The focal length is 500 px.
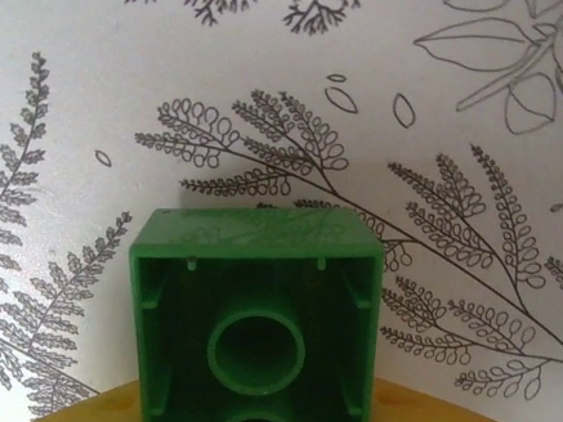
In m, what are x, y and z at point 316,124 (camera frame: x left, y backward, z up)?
(-0.005, -0.082, 0.014)

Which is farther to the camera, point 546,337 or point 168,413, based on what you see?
point 546,337

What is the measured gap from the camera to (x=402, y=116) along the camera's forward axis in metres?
0.083

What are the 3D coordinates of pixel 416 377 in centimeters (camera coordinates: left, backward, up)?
(-2.5, -9.6, -3.1)

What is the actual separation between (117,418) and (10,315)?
30 millimetres

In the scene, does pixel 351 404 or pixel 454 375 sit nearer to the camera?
pixel 351 404

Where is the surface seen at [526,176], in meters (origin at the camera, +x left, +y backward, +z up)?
(-0.041, -0.087, 0.006)

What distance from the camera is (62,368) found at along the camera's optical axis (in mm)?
89

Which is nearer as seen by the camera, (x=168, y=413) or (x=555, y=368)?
(x=168, y=413)

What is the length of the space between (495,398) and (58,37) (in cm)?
10.0

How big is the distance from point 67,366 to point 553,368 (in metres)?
0.091

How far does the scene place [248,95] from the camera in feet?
0.261

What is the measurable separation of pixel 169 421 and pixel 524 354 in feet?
0.217

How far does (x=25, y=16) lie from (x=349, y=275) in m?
0.062

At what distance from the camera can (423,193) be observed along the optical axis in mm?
86

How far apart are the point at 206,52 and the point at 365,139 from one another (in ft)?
0.095

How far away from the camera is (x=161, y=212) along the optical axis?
79mm

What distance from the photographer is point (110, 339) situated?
0.089 metres

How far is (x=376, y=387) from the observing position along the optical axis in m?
0.085

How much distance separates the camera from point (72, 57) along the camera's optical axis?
0.249 ft

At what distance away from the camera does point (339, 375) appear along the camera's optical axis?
78mm
